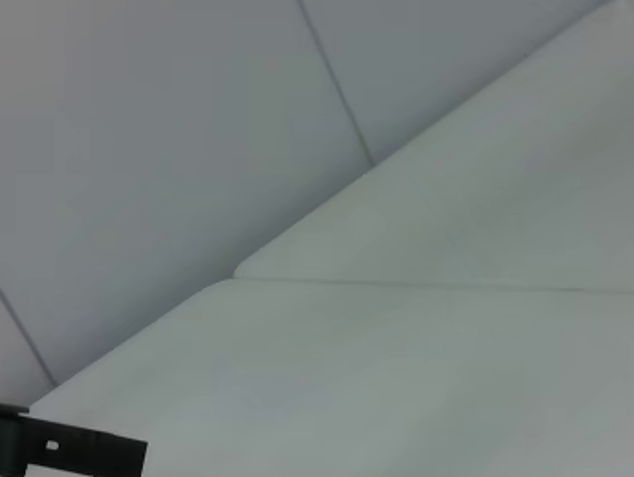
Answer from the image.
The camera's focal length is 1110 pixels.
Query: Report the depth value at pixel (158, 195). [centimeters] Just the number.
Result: 101.7
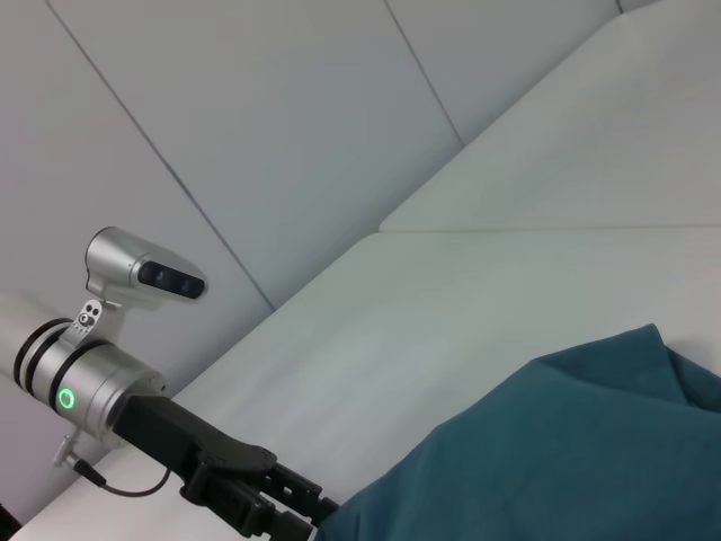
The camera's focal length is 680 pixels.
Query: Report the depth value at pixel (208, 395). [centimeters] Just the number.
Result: 80.4
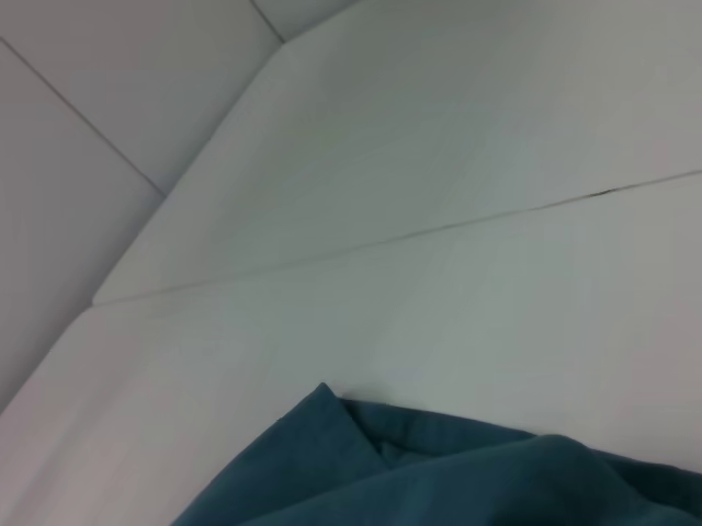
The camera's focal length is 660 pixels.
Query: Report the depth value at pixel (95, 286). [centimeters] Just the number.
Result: 94.3
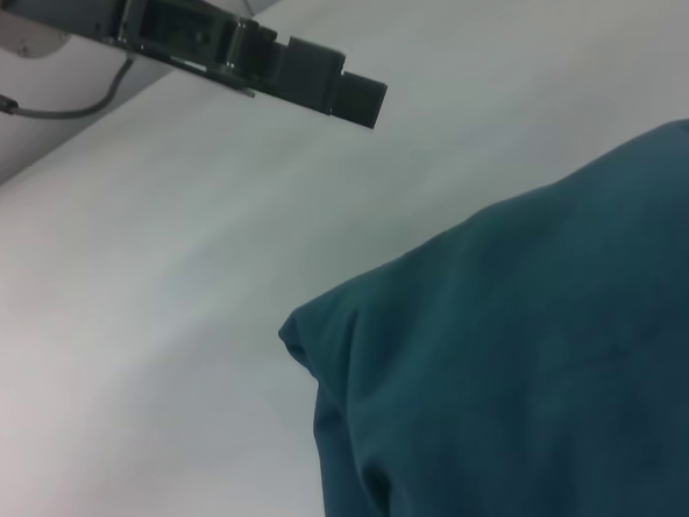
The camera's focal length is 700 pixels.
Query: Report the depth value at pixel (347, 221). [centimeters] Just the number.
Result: 40.2
